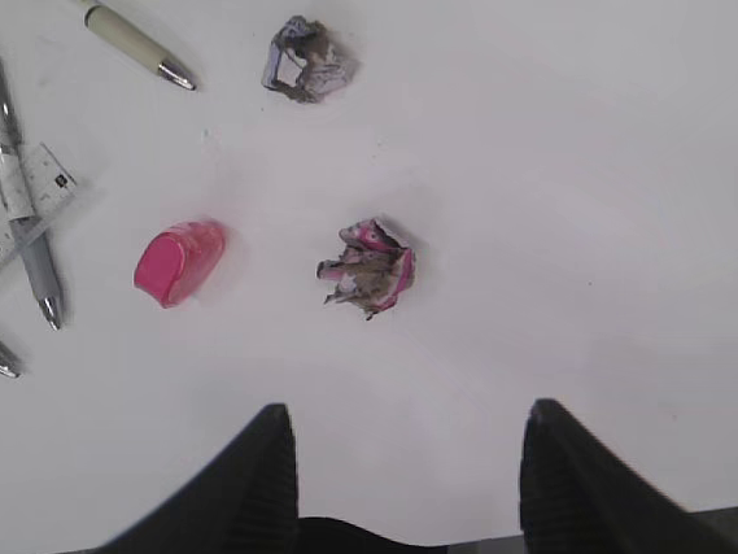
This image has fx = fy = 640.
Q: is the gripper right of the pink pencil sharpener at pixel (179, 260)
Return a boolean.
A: true
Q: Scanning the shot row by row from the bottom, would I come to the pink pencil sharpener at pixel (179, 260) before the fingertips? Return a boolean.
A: False.
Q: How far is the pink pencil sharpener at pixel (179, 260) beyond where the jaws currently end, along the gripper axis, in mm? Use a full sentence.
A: The forward distance from the fingertips along the gripper's pointing direction to the pink pencil sharpener at pixel (179, 260) is 152 mm.
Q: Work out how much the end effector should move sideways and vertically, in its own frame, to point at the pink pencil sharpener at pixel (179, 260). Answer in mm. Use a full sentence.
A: The in-plane displacement from the gripper axis to the pink pencil sharpener at pixel (179, 260) amounts to 92 mm left and 28 mm down.
